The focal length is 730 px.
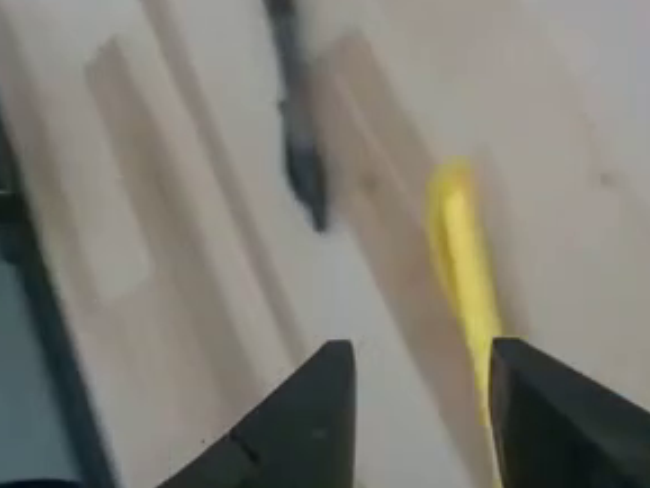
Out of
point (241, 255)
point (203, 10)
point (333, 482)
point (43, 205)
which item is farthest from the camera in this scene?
point (43, 205)

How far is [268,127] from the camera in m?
0.292

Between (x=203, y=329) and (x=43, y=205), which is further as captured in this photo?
(x=43, y=205)

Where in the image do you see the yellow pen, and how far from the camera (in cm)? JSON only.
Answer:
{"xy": [466, 270], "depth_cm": 23.5}

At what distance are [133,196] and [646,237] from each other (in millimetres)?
210

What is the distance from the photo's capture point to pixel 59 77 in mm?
356

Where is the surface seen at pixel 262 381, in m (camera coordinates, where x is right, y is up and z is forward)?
(-0.024, -0.052, 0.278)

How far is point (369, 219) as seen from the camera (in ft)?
0.869

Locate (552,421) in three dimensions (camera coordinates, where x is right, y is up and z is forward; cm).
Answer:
(2.5, -1.9, 7.8)

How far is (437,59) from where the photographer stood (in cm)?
25.9

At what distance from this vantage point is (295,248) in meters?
0.278

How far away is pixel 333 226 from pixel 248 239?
38 mm

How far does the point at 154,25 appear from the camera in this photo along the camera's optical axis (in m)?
0.330

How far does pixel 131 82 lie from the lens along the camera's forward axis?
1.090 ft

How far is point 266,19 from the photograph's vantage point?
299mm

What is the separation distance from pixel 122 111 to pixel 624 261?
8.83 inches

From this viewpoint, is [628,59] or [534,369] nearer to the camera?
[534,369]

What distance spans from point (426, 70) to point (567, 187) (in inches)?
2.66
